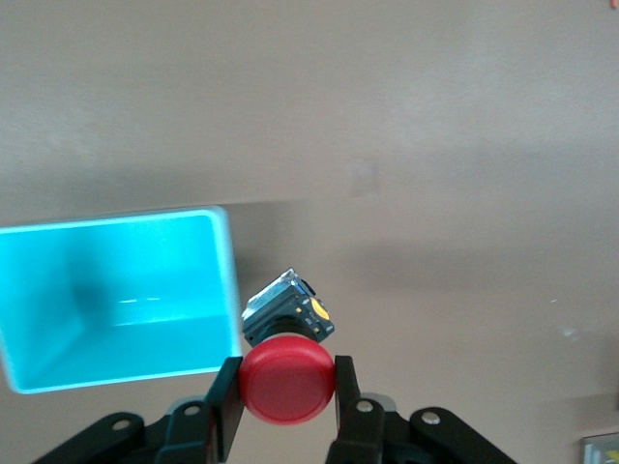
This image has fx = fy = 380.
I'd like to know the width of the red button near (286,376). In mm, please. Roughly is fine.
36 mm
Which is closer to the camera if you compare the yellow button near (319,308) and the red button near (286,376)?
the red button
